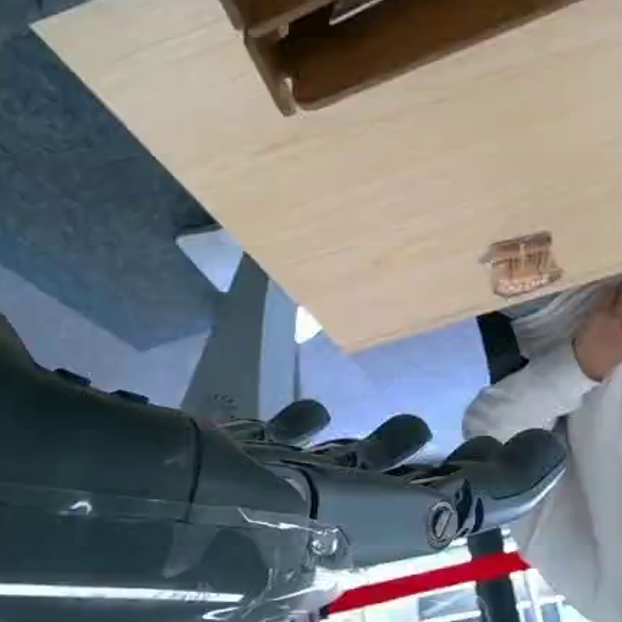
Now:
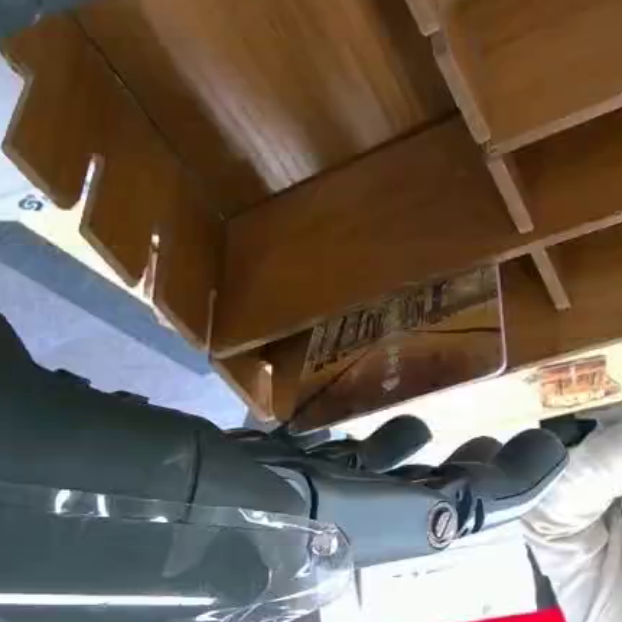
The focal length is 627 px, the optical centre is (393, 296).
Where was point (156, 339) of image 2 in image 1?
[101, 318]
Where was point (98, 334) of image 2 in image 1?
[40, 312]
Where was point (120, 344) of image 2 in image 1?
[63, 323]
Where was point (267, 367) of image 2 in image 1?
[286, 80]
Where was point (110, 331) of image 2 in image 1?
[53, 308]
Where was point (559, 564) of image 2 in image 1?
hidden
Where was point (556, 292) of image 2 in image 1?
out of view
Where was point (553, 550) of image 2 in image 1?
hidden
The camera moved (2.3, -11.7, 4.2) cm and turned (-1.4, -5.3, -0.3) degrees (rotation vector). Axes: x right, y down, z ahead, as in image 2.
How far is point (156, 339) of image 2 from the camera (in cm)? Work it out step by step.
In image 1: (101, 318)
Lens distortion: small
With the camera's turn undone = (101, 318) rotated by (1.4, 5.3, 0.3) degrees = (169, 301)
Shift in y = 301 - 339 = -38 px
Pixels from centre = 301 - 296 = 5 px
Depth = (focal length * move down - pixels from centre * move ahead) / shift = (627 * (-11.7) - 5 * 4.2) / (-38) = (-7335.9 - 21) / (-38) = -7356.9 / (-38) = 193.6 cm
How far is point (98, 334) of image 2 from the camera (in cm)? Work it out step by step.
In image 1: (40, 312)
Lens distortion: small
With the camera's turn undone = (40, 312) rotated by (1.4, 5.3, 0.3) degrees = (113, 295)
Shift in y = 295 - 334 = -39 px
Pixels from centre = 295 - 296 = -1 px
Depth = (focal length * move down - pixels from centre * move ahead) / shift = (627 * (-11.7) - (-1) * 4.2) / (-39) = (-7335.9 - (-4.2)) / (-39) = -7331.7 / (-39) = 188.0 cm
